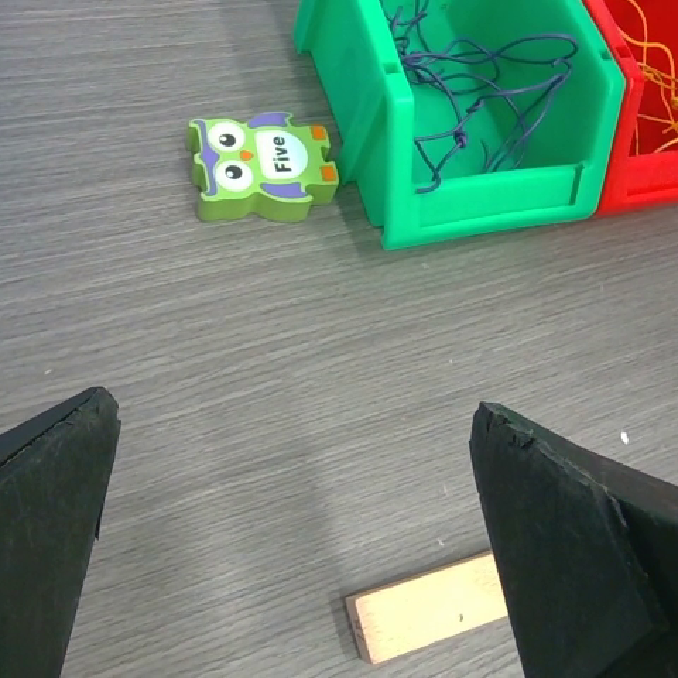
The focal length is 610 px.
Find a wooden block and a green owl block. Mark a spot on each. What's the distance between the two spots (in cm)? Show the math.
Wooden block: at (420, 622), depth ≈ 23.6 cm
Green owl block: at (264, 168), depth ≈ 29.5 cm
Difference in the image plane ≈ 20.3 cm
Depth difference = 29.5 − 23.6 = 5.9 cm
Total distance = √(difference in the image plane² + depth difference²) = √(20.3² + 5.9²) = 21.1 cm
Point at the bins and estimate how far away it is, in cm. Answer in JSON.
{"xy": [497, 199], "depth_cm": 29.2}
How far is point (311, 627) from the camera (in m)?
0.240
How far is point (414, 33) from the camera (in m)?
0.371
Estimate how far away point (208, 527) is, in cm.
24.7
